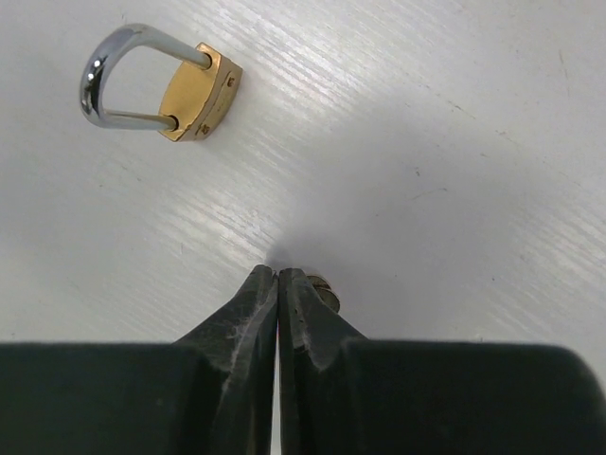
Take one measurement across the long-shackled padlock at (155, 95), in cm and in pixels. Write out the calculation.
Actual size ≈ 2.4 cm
Opposite edges: (145, 129), (173, 38)
Size in pixels = sqrt((173 - 145)^2 + (129 - 38)^2) = 95 px
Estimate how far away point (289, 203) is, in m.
0.15
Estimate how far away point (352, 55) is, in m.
0.13
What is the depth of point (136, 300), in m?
0.16
